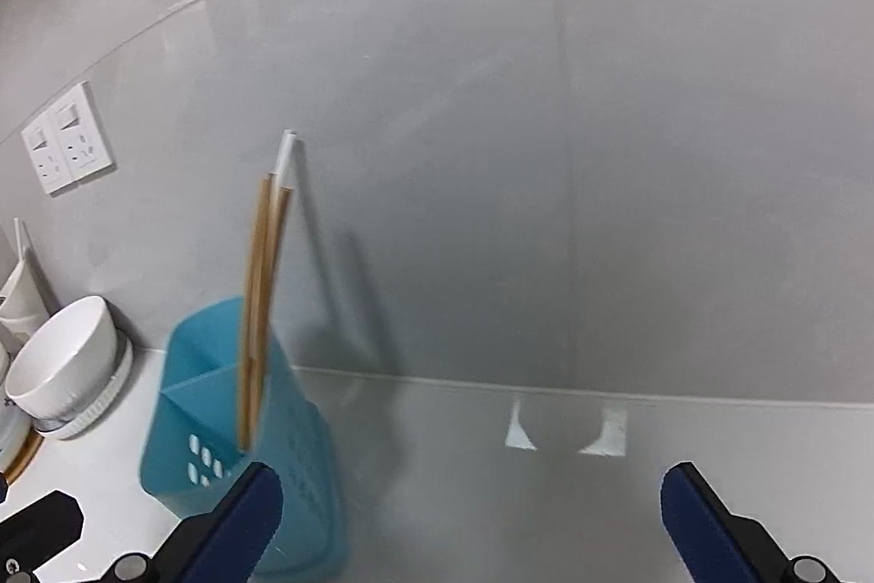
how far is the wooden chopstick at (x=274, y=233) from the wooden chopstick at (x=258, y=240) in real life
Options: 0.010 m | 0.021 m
0.010 m
